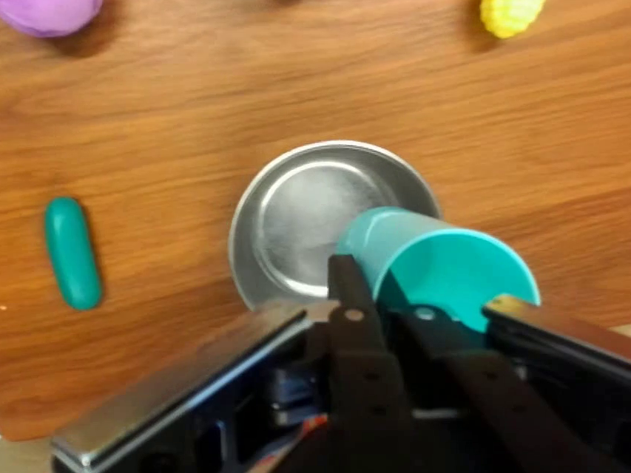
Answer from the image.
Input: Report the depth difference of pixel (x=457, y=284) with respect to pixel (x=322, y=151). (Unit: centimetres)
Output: Just about -12.4 centimeters.
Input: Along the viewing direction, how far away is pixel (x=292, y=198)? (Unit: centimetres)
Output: The camera is 34.4 centimeters from pixel (x=292, y=198).
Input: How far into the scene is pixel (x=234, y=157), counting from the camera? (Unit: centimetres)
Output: That's 33.6 centimeters.
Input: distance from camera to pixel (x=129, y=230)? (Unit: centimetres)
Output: Around 33.9 centimeters.
